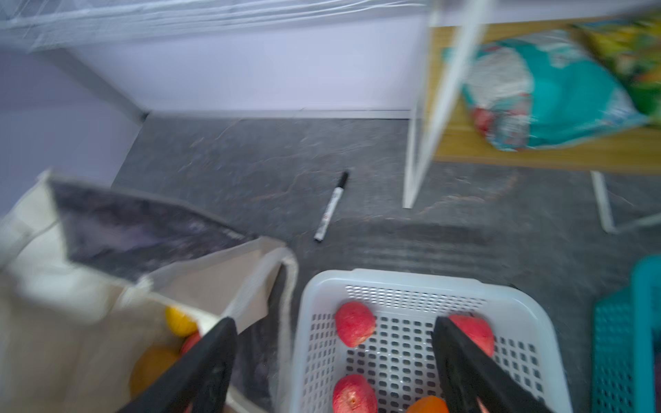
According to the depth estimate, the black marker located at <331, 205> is 42.6 cm from the camera.
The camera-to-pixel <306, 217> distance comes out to 44.1 cm.
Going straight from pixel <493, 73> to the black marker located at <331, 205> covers 28.5 cm.
